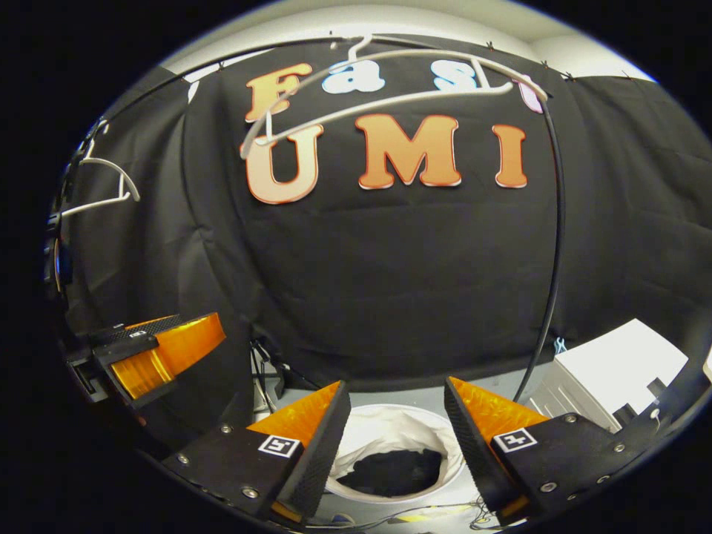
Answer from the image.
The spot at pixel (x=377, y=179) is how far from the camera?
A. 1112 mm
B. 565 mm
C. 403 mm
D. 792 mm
D
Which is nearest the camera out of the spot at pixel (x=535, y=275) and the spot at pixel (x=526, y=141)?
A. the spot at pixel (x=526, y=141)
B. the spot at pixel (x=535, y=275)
A
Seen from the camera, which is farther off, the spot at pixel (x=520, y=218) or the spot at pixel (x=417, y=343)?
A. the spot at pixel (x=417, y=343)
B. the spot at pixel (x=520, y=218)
A
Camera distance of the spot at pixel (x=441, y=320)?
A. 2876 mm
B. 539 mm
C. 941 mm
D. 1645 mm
C
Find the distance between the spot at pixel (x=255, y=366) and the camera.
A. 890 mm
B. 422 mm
A
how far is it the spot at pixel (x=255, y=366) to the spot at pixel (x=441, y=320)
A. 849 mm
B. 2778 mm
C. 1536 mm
A
